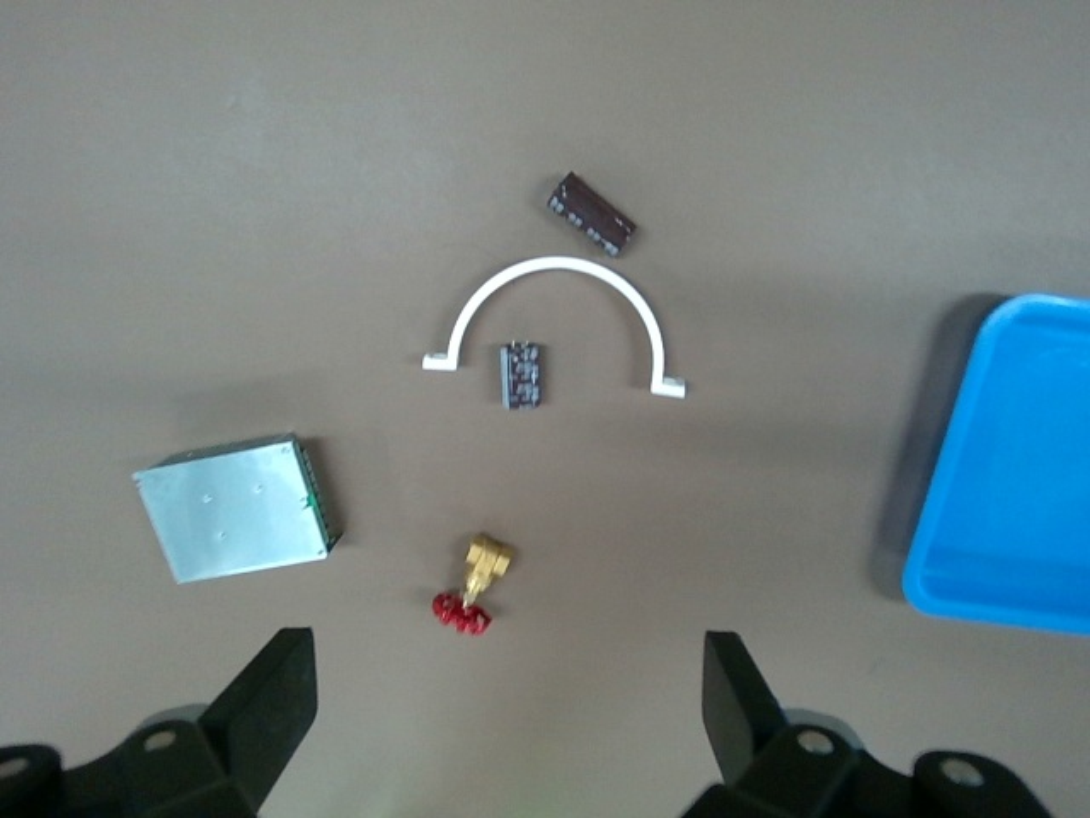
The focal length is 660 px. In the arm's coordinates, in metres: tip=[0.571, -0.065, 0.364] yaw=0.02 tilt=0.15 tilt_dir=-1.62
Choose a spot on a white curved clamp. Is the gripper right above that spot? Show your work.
White curved clamp: pixel (445, 362)
Going straight down, the gripper lands at: (541, 389)
Error right in the picture ≈ -0.072 m
Error up in the picture ≈ 0.023 m
Picture right, in the arm's axes = (cos(yaw), sin(yaw)) = (cos(0.02), sin(0.02)) = (1.000, 0.020)
Picture up, in the arm's axes = (-sin(yaw), cos(yaw)) = (-0.020, 1.000)
Move = error right × picture right + error up × picture up = -0.072 × (1.000, 0.020) + 0.023 × (-0.020, 1.000) = (-0.072, 0.022) m
Target = tip + move = (0.571, -0.065) + (-0.072, 0.022) = (0.499, -0.043) m
Length of the move = √((-0.072)² + 0.022²) = 0.075 m
Lined up (within 0.02 m)? 0.075 ≥ 0.02, so no
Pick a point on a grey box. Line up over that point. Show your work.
Grey box: pixel (235, 506)
Going straight down, the gripper lands at: (541, 389)
Error right in the picture ≈ -0.241 m
Error up in the picture ≈ -0.086 m
Picture right, in the arm's axes = (cos(yaw), sin(yaw)) = (cos(0.02), sin(0.02)) = (1.000, 0.020)
Picture up, in the arm's axes = (-sin(yaw), cos(yaw)) = (-0.020, 1.000)
Move = error right × picture right + error up × picture up = -0.241 × (1.000, 0.020) + (-0.086) × (-0.020, 1.000) = (-0.239, -0.091) m
Target = tip + move = (0.571, -0.065) + (-0.239, -0.091) = (0.332, -0.156) m
Length of the move = √((-0.239)² + (-0.091)²) = 0.256 m
Lined up already (within 0.02 m)? 0.256 ≥ 0.02, so no
